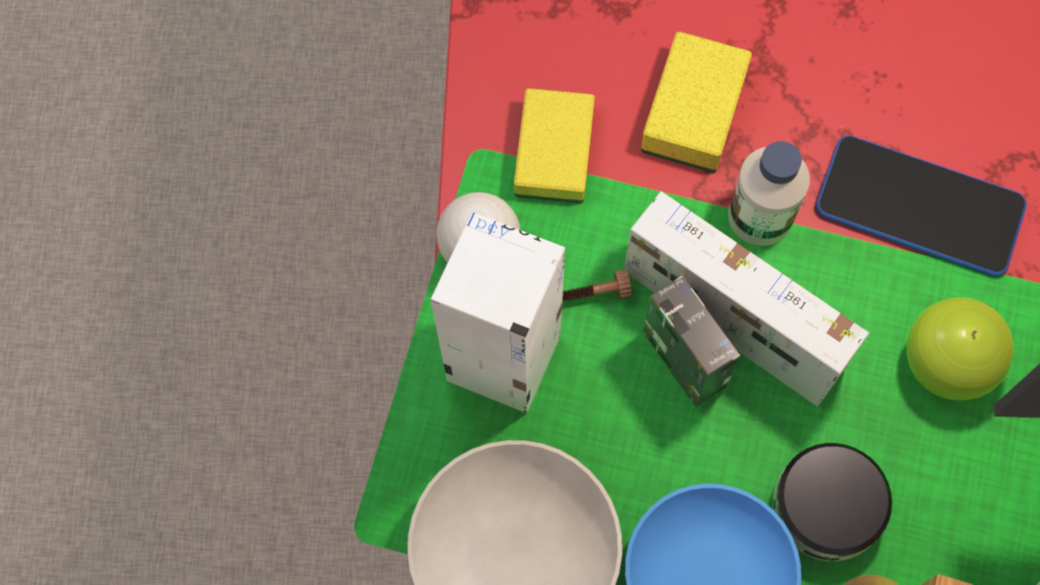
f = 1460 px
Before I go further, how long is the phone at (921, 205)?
160 millimetres
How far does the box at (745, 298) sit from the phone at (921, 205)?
211 millimetres
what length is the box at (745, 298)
187 millimetres
